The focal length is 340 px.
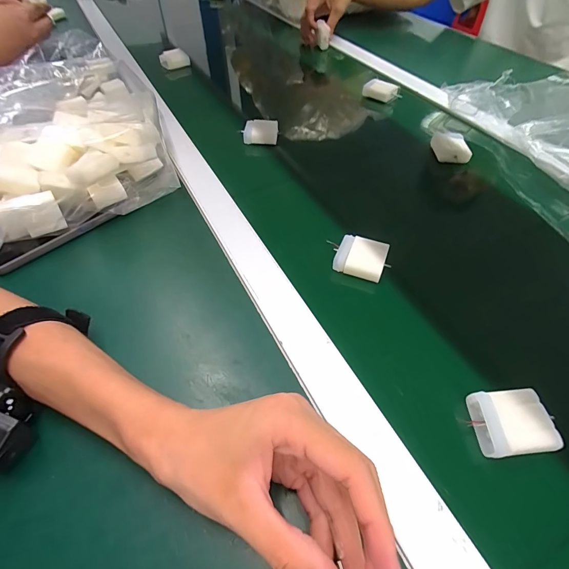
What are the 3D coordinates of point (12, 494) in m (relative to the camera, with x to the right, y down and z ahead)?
(-0.185, 0.143, 0.231)

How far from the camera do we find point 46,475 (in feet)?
0.784

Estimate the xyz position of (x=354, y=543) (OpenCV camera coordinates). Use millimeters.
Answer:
(38, 139, 184)

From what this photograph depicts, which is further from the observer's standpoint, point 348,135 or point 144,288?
point 348,135

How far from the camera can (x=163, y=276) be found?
427 millimetres

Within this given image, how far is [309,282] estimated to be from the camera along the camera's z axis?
14.67 inches

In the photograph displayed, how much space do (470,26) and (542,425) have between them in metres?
1.056

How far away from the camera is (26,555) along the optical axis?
0.693ft

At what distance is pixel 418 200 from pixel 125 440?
114.7cm

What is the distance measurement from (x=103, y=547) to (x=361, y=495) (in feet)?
0.557

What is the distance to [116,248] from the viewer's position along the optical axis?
1.297ft

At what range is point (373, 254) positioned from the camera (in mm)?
345

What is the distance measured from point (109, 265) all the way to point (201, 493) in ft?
1.005

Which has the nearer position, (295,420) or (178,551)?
(295,420)

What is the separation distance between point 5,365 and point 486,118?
66.2cm

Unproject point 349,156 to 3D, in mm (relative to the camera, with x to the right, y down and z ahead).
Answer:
(222, -436, 1160)

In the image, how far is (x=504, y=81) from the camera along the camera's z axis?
58.6 cm

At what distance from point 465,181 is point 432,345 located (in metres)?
0.857

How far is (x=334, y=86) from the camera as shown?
35.70 inches

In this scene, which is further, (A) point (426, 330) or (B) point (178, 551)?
(A) point (426, 330)

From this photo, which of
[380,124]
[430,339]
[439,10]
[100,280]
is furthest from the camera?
[380,124]

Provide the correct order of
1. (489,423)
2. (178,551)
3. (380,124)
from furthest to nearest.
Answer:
(380,124), (489,423), (178,551)

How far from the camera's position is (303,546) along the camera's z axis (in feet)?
0.513
